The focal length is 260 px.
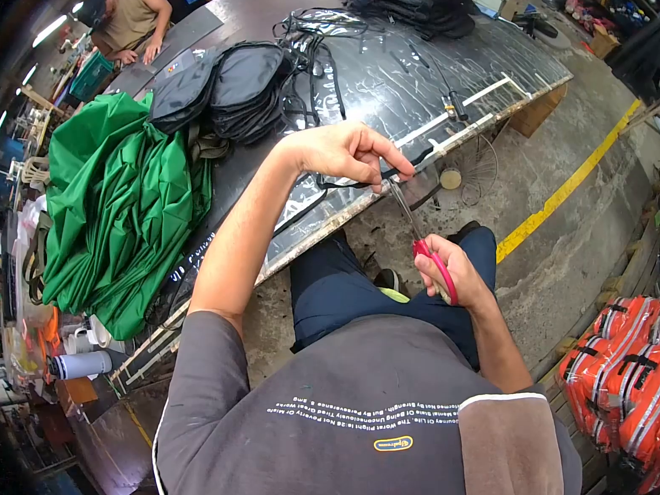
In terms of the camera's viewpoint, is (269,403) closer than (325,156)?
Yes

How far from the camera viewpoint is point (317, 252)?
629 millimetres

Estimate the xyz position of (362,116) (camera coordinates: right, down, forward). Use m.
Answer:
(0.070, -0.313, 0.557)

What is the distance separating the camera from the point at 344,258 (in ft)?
2.009

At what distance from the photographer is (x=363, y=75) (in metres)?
0.572

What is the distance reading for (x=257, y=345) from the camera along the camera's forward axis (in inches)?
51.63

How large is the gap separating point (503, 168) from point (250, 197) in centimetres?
144.4

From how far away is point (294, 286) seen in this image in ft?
2.068

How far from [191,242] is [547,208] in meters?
1.706

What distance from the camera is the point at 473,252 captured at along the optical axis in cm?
59.6

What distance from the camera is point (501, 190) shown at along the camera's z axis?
1.167 meters

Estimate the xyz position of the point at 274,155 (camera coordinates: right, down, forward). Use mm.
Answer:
(-71, -114, 305)

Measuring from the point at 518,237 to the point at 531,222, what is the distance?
5.34 inches

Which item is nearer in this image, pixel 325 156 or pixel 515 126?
pixel 325 156

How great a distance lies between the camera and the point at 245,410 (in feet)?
0.705

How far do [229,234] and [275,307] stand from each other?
105.6 cm

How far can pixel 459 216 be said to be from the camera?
1194 mm

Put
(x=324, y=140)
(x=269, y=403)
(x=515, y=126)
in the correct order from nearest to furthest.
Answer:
(x=269, y=403)
(x=324, y=140)
(x=515, y=126)

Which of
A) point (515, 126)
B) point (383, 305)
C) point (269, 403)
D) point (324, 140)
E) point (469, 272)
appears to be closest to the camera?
point (269, 403)

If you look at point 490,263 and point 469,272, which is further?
point 490,263

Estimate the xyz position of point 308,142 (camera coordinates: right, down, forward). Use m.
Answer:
(-0.028, -0.125, 0.294)

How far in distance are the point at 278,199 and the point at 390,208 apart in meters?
1.003

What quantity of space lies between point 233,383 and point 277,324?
1.082 meters
